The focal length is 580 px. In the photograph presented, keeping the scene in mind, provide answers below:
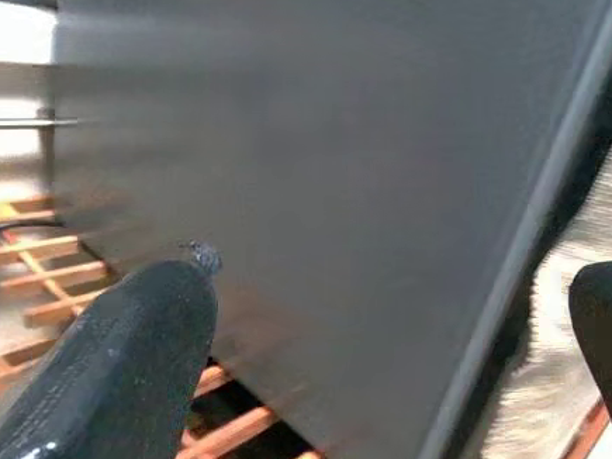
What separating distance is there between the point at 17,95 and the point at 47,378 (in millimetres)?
458

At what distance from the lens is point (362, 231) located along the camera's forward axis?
26.4 centimetres

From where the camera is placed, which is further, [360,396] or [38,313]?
[38,313]

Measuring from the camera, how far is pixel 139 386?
70mm

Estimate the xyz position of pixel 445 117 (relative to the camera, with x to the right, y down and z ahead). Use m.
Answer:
(0.054, -0.043, 0.222)

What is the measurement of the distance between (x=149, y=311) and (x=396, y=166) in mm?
179

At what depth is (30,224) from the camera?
1.588 feet

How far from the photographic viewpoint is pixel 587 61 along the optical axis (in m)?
0.19

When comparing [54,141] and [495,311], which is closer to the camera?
[495,311]

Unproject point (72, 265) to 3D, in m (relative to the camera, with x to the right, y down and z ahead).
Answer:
(-0.181, 0.028, 0.468)

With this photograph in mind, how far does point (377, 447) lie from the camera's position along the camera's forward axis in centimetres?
28.9

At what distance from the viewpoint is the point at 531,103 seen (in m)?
0.20

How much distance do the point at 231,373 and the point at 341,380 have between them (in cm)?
9.6

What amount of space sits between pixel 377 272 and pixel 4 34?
1.180ft

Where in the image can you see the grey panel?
[348,142]

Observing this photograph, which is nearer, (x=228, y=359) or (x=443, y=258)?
(x=443, y=258)

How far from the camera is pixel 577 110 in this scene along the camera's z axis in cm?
19.4

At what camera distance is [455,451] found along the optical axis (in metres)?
0.27
